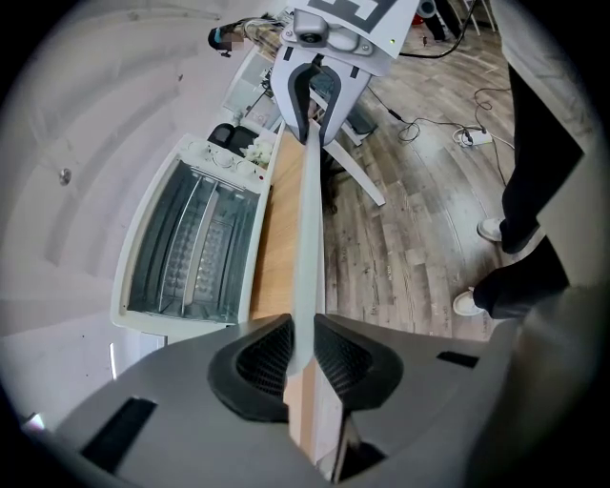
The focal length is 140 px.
- Are the camera and the point seen at <308, 238> less than 20 cm apart?
- Yes.
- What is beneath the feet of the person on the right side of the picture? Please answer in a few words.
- A wood-patterned floor
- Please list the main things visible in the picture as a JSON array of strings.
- ["robotic grippers", "long pale strip", "wooden surface", "white-framed container with transparent panels", "person in dark trousers and white shoes", "power strip", "cables", "wood-patterned floor"]
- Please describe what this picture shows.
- A wide-angle view shows two robotic grippers at either end of a long pale strip above a wooden surface, with a white-framed container on the left and a person standing on the right.
- Say how far the spot at pixel <360, 231> is from the point seen at <308, 238>. Tell me briefly.
- Estimated: 98.7 cm.
- What distance separates the spot at pixel <354, 204> from the camera? Tell me briefly.
- Looks like 111.5 cm.
- What distance separates the spot at pixel <360, 231> from the camera? Tell me briefly.
- Looks like 101.4 cm.
